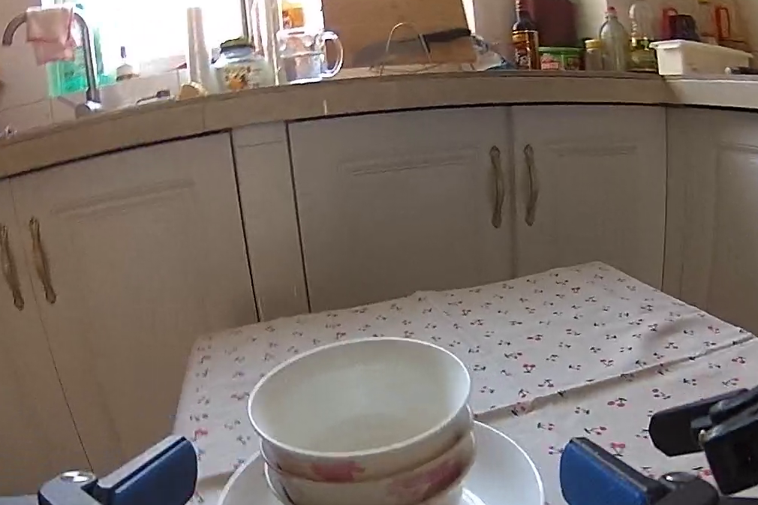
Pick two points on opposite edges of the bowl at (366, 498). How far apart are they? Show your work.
Actual span ≈ 9.1 cm
Opposite edges: (277, 495), (469, 466)
Span in pixels = √((469 − 277)² + (495 − 466)²) = 194 px
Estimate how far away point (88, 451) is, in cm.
89.5
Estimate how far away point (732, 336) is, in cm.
49.7
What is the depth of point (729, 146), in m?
0.839
